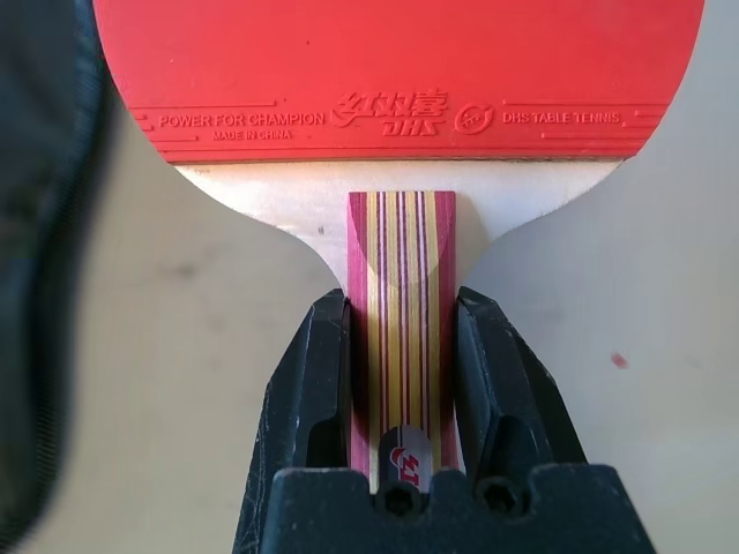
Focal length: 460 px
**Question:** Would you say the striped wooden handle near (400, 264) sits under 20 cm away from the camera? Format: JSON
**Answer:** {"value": true}

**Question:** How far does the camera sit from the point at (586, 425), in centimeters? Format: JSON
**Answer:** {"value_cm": 16.2}

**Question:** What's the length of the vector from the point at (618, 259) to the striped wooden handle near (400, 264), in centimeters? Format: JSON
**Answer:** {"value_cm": 11.7}

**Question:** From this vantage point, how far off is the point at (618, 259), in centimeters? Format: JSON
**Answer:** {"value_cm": 17.8}

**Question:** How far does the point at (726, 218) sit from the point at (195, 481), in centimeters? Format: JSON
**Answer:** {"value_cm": 22.8}

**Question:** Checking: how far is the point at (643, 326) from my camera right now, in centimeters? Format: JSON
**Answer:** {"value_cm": 17.2}

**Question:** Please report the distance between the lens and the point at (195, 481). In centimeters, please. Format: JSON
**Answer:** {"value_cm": 14.8}

